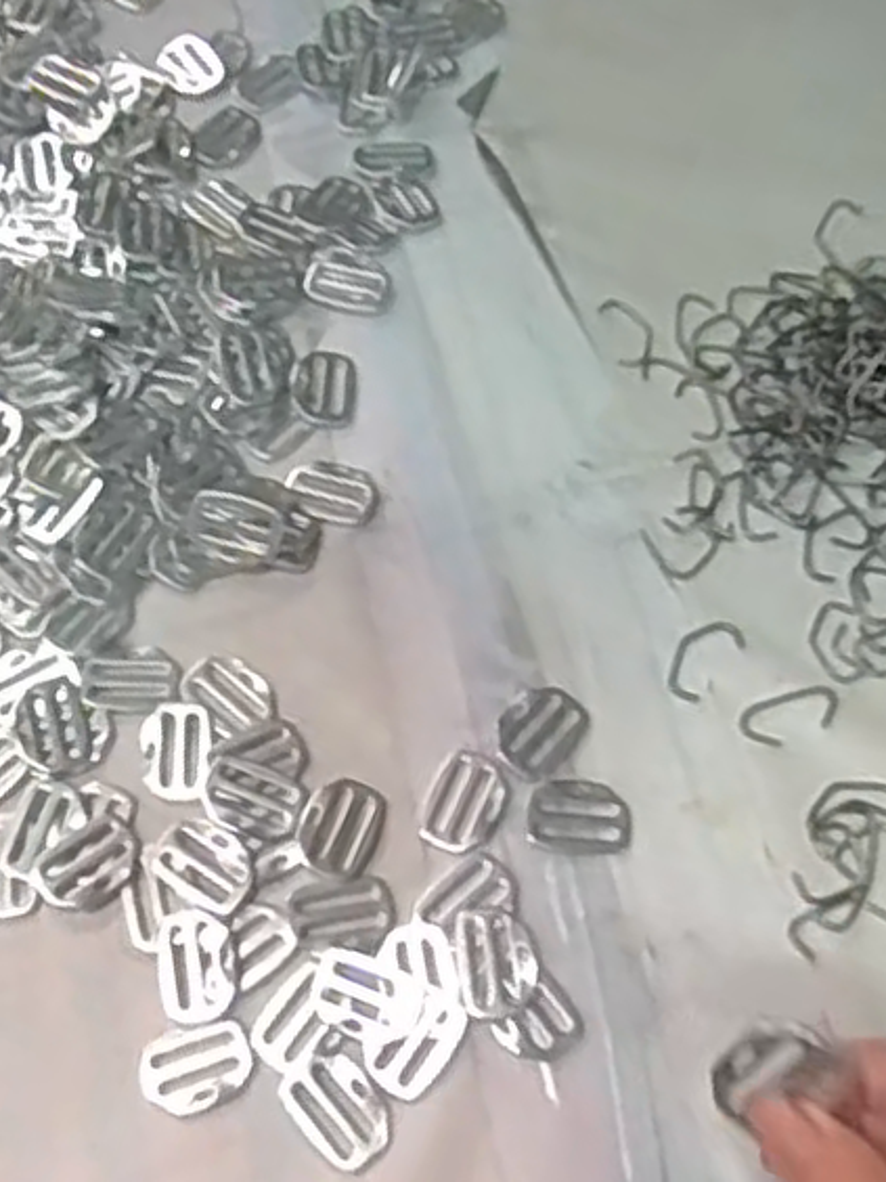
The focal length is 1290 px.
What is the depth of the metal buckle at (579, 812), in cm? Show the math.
Edges: (526, 819), (632, 819)
True span: about 3.5 cm
Span in the image = 632 - 526 = 106 px
Distance = focal length * true span / span in the image = 1290 * 3.5 / 106 = 42.6 cm
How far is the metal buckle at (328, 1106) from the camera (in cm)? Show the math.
Edges: (302, 1063), (375, 1161)
True span: about 3.7 cm
Span in the image = sqrt((375 - 302)^2 + (1161 - 1063)^2) = 122 px
Distance = focal length * true span / span in the image = 1290 * 3.7 / 122 = 39.1 cm
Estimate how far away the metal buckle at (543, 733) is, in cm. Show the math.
Edges: (575, 698), (508, 765)
True span: about 3.2 cm
Span in the image = sqrt((575 - 508)^2 + (765 - 698)^2) = 95 px
Distance = focal length * true span / span in the image = 1290 * 3.2 / 95 = 43.5 cm
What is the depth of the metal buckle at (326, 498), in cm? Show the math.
Edges: (284, 481), (379, 505)
True span: about 3.6 cm
Span in the image = sqrt((379 - 284)^2 + (505 - 481)^2) = 98 px
Distance = focal length * true span / span in the image = 1290 * 3.6 / 98 = 47.4 cm
